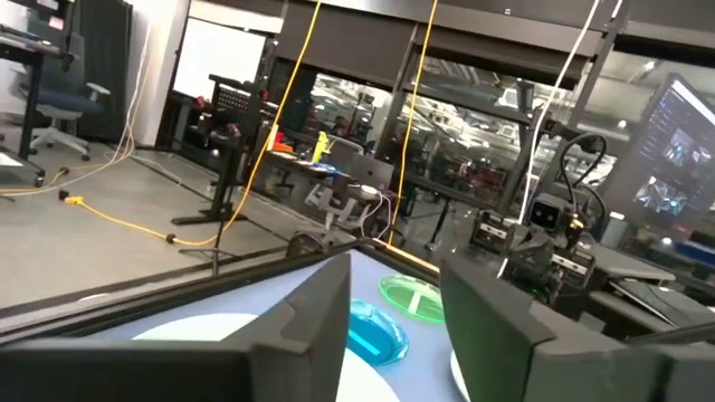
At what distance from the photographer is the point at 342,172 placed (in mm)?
2528

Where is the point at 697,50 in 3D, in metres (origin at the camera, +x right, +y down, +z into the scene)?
(2.430, -1.111, 2.588)

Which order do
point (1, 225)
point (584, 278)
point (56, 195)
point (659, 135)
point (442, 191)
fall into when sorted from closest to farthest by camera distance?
1. point (584, 278)
2. point (659, 135)
3. point (1, 225)
4. point (56, 195)
5. point (442, 191)

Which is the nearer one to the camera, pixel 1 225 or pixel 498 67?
pixel 1 225

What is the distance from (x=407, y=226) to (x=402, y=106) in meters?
1.190

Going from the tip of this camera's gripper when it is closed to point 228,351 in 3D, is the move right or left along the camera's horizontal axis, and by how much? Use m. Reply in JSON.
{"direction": "left", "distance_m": 0.023}

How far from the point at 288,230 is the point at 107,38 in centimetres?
271.2

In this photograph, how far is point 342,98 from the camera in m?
3.743

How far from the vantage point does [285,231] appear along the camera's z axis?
3.379 meters

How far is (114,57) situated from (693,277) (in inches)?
231.02

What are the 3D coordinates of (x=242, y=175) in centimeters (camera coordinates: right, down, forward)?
(-101.3, -24.8, 310.7)

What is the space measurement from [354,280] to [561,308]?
2.280ft

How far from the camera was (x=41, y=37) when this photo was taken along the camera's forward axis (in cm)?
285.2

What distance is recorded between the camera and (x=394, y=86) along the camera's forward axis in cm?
343.8

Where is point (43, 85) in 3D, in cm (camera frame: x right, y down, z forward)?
(-259.9, -97.6, 292.6)

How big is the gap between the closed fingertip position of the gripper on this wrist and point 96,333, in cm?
36.0

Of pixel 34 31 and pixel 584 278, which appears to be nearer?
pixel 584 278

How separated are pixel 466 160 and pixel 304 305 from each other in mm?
3621

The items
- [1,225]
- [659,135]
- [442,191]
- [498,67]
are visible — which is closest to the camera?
[659,135]

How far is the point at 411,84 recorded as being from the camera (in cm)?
340.7

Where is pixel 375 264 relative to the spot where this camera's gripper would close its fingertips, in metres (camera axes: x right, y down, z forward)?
(0.023, 0.111, 0.682)

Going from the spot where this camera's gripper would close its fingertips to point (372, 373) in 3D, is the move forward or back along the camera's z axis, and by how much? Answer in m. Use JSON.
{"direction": "forward", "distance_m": 0.243}

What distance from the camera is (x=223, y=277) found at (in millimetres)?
499

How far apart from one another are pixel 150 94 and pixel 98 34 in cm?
73.8

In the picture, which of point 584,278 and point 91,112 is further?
point 91,112

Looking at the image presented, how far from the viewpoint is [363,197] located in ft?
7.554

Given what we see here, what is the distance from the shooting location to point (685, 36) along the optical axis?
2.553 metres
